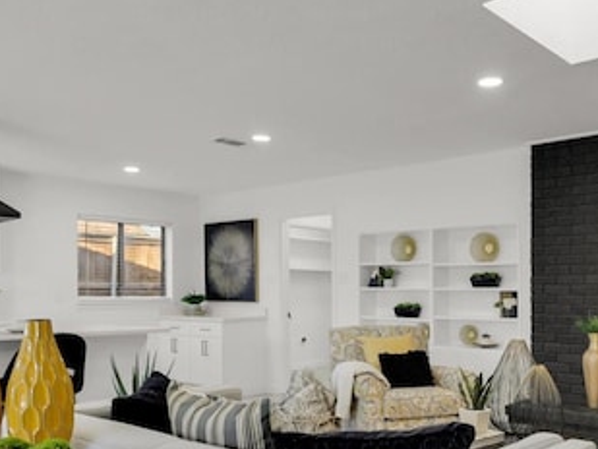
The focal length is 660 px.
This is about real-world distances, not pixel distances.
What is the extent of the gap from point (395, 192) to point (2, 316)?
3870 millimetres

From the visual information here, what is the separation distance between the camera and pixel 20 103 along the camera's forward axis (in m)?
4.24

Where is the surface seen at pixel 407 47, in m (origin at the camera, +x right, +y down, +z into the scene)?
(0.51, -0.81, 3.15)

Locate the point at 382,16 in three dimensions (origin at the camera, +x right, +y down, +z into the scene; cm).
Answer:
(35, -84, 281)

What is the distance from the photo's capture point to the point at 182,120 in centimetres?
462

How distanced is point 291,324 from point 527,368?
3.27 meters

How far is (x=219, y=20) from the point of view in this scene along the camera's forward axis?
2.92 metres

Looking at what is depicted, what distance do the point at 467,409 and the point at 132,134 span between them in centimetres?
312

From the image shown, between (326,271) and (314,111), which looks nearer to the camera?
(314,111)

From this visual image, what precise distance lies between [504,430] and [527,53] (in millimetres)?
2719

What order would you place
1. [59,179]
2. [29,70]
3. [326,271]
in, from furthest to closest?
[326,271] > [59,179] > [29,70]

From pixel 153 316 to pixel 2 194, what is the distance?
2091 mm

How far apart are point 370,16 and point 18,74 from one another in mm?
1939

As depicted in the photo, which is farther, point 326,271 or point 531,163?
point 326,271

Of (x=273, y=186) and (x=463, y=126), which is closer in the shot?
(x=463, y=126)

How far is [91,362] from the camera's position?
4824 mm

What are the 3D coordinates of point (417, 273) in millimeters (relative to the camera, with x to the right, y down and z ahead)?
(1142, 480, 6279)

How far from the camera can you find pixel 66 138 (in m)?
5.15

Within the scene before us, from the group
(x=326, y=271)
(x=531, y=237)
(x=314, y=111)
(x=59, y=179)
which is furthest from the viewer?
(x=326, y=271)

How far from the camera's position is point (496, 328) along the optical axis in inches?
220

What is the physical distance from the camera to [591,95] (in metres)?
3.88

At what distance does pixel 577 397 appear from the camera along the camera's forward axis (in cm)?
465

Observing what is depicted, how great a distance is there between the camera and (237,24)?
296 cm
